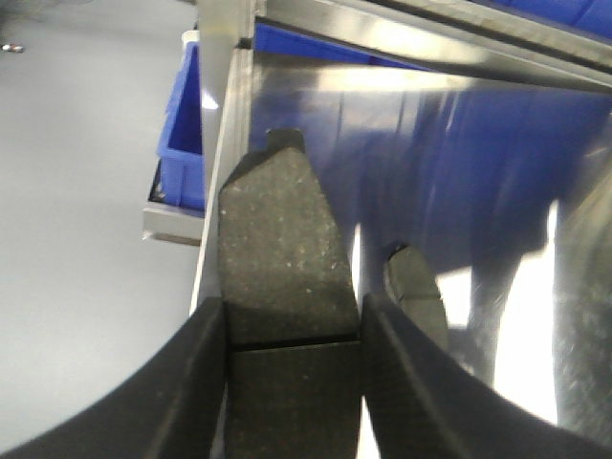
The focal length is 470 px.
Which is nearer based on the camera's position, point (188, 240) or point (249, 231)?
point (249, 231)

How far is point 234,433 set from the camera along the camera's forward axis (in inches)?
4.70

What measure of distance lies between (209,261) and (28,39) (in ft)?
5.88

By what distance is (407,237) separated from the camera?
413 mm

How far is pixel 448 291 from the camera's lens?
0.38 m

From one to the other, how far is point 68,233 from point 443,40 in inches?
42.59

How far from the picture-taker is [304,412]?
118mm

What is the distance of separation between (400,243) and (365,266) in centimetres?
4.2

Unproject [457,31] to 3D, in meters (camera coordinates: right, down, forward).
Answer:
(0.202, -0.221, 0.591)

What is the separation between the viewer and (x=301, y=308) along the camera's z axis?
4.60 inches

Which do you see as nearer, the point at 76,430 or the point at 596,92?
the point at 76,430

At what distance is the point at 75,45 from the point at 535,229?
1813 millimetres

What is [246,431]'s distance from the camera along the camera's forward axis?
119 millimetres

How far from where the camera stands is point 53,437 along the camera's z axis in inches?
2.50

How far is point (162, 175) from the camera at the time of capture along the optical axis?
0.88 meters

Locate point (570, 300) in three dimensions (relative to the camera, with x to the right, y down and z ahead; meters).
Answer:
(0.227, 0.076, 0.393)

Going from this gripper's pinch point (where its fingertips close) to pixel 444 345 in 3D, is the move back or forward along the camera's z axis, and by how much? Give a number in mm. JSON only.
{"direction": "forward", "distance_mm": 222}

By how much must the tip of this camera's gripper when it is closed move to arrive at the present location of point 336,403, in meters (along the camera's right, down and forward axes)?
(0.010, 0.018, -0.003)

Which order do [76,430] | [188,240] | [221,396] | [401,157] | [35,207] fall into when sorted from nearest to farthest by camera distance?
[76,430] < [221,396] < [401,157] < [188,240] < [35,207]

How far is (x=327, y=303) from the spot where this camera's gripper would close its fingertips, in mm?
11

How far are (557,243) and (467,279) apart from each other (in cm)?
10.7

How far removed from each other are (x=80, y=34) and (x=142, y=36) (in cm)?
22.7

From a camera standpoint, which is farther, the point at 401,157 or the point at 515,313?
the point at 401,157

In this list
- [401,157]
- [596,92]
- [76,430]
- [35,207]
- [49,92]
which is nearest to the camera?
[76,430]

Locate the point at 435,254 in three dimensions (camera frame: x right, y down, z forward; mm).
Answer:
(120, 39, 404)

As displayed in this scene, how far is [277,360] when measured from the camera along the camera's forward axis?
11.5cm

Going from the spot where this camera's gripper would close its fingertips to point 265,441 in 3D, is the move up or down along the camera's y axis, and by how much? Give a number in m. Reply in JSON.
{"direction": "down", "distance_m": 0.029}
